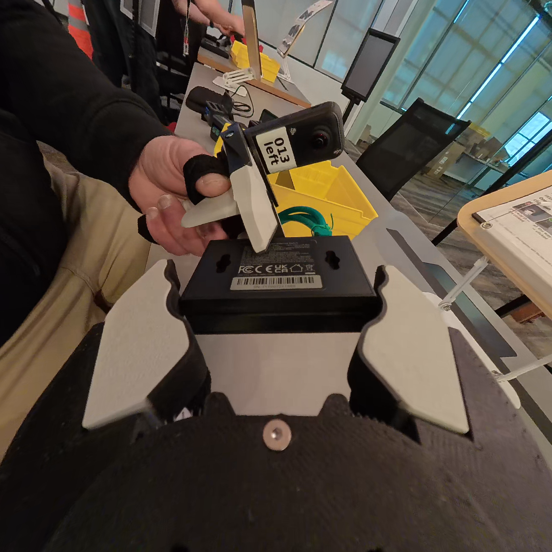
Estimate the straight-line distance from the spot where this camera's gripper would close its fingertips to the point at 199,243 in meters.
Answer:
0.088

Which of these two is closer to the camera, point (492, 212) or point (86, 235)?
point (86, 235)

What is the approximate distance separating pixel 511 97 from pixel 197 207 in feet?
23.821

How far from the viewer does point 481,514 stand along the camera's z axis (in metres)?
0.040

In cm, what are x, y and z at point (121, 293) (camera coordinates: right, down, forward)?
(-22.6, 2.6, 33.9)

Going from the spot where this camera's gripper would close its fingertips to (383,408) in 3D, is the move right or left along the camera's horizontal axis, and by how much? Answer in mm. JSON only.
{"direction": "right", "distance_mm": 30}

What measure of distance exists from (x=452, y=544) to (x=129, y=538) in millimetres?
51

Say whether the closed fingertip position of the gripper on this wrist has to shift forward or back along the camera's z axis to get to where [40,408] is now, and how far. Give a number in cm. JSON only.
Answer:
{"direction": "back", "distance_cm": 8.7}

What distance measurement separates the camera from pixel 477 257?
295.7 centimetres

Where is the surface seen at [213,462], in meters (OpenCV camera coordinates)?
(-0.012, 0.036, 0.045)

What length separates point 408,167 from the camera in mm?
1145

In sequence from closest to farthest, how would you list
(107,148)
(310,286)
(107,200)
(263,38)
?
(310,286), (107,148), (107,200), (263,38)

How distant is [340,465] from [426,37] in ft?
19.835

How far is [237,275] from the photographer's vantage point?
0.356 ft

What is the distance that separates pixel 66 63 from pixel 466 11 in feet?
20.386

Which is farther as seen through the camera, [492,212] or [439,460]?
[492,212]

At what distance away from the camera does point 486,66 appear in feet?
13.965

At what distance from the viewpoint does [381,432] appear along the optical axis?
5.0 cm

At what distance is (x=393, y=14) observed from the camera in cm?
368.9

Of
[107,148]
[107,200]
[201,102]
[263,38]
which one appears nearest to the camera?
[107,148]

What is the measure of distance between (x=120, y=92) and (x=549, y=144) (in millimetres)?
2028

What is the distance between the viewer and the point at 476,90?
452.3cm

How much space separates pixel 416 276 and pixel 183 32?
2097 mm

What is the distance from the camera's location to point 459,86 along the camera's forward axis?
443.6cm

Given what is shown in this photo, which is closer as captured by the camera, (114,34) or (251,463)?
(251,463)

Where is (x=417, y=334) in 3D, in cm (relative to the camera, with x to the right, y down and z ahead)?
(4.8, 2.0, 7.8)

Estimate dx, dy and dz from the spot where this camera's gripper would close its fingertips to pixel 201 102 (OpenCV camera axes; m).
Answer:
(-0.252, -0.573, 0.635)
